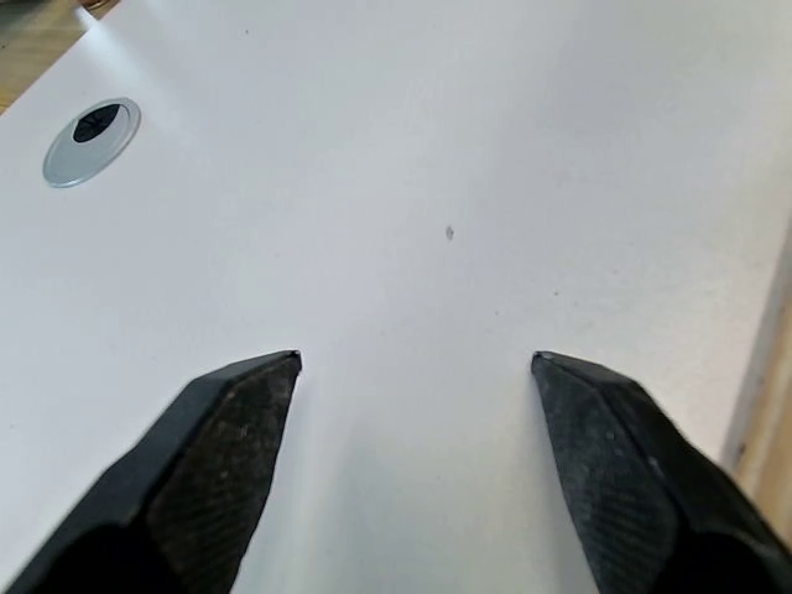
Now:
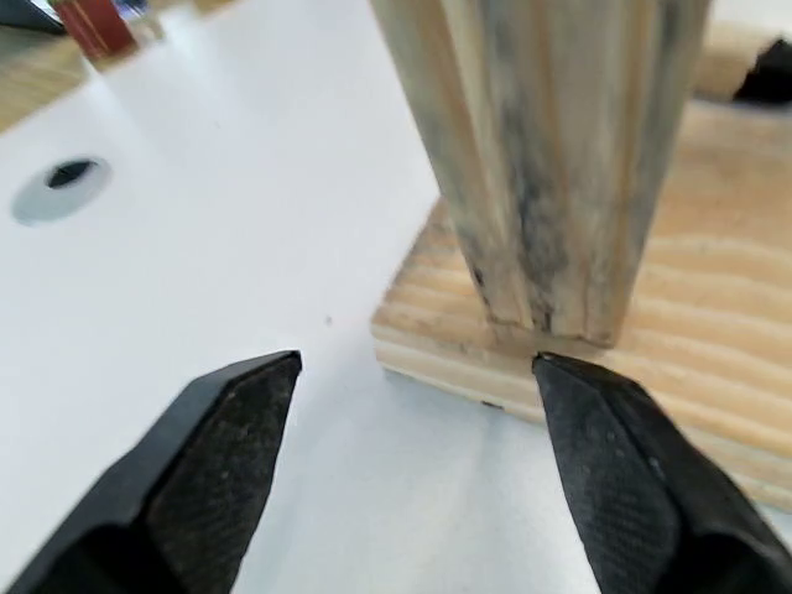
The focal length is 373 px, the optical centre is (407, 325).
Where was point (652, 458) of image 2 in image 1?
on the gripper
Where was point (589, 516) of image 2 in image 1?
on the gripper
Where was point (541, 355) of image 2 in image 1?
on the gripper
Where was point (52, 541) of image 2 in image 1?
on the gripper
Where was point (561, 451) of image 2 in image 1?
on the gripper
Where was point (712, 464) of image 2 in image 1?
on the gripper
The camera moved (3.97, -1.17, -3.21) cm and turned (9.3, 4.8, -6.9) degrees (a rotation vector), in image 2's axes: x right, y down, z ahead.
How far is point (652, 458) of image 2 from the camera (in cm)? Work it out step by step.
Same point in image 1: it moves with the camera, so can't triangulate
Estimated depth ≈ 5.5 cm
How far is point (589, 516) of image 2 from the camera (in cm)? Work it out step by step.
Same point in image 1: it moves with the camera, so can't triangulate
Estimated depth ≈ 6.9 cm
